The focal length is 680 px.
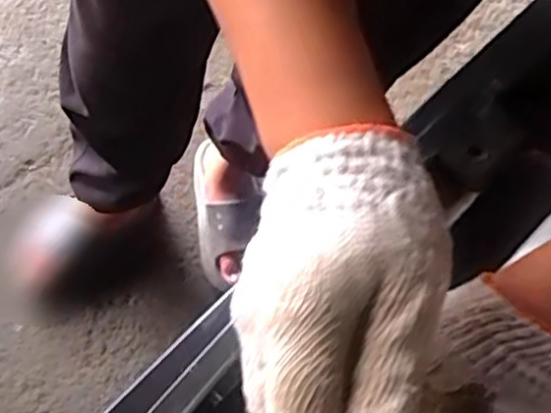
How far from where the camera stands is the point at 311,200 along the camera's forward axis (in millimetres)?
268

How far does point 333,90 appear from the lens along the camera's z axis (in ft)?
0.92

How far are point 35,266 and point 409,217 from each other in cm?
91.0

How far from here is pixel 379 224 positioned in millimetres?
259

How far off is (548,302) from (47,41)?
1091mm

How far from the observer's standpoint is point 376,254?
0.25 meters

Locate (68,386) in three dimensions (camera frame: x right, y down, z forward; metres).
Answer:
(-0.318, 0.277, 1.000)

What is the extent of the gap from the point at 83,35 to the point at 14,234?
0.54 meters

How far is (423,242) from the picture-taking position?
263 mm

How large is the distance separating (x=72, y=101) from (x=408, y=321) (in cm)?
59.6

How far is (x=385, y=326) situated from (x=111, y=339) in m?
0.86

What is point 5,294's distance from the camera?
40.70 inches

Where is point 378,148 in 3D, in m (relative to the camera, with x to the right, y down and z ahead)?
(0.039, -0.022, 0.275)

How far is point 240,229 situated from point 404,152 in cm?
78.1

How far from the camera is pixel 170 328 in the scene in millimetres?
1075

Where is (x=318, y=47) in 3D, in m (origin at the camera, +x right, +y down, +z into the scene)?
(0.016, -0.064, 0.279)

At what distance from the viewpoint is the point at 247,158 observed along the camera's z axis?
939 mm

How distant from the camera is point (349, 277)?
251 mm
